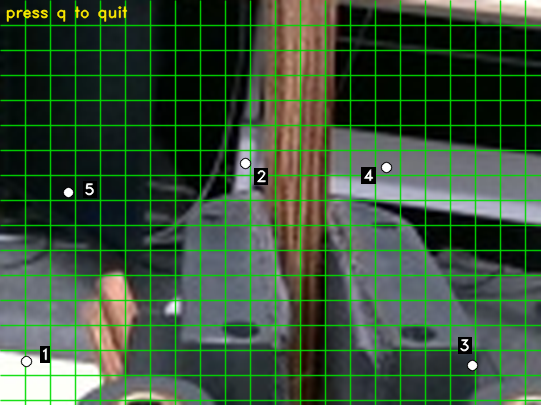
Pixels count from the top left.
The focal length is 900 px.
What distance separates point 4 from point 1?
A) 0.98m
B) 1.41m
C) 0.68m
B) 1.41m
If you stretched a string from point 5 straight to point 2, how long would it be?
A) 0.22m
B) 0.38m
B) 0.38m
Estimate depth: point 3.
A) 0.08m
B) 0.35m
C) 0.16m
A) 0.08m
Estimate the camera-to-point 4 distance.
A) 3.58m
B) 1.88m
B) 1.88m
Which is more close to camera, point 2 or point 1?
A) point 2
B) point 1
B) point 1
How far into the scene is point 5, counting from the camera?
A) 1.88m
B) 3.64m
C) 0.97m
A) 1.88m
